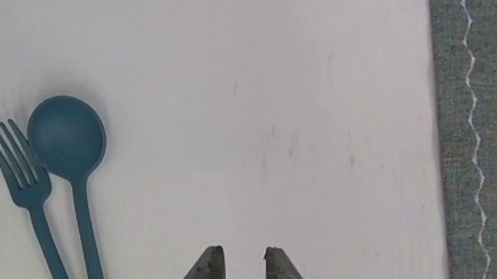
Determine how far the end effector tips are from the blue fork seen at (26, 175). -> 18.9 cm
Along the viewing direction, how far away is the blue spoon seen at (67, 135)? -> 27.8 cm
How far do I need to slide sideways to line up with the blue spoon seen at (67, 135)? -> left by 9.5 cm
